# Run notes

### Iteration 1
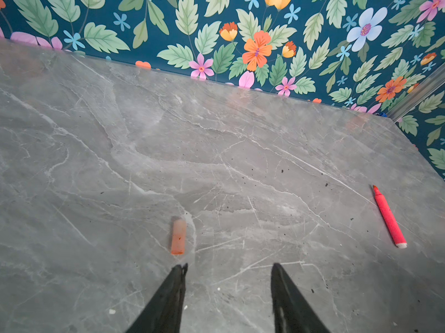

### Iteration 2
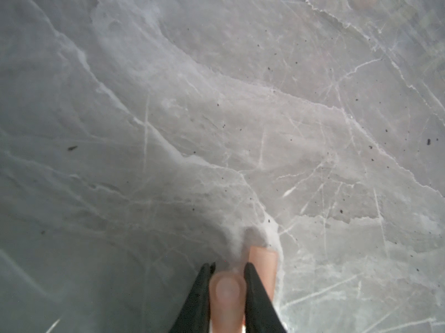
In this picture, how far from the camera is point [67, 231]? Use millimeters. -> 84
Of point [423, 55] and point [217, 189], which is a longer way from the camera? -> point [423, 55]
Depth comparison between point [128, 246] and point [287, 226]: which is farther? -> point [287, 226]
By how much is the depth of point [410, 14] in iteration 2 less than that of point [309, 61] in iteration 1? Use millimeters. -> 286
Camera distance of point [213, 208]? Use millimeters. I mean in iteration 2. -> 104
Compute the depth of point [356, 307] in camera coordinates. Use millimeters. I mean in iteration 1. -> 246
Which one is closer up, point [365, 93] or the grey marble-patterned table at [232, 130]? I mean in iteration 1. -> grey marble-patterned table at [232, 130]
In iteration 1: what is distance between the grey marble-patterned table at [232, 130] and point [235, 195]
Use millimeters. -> 140
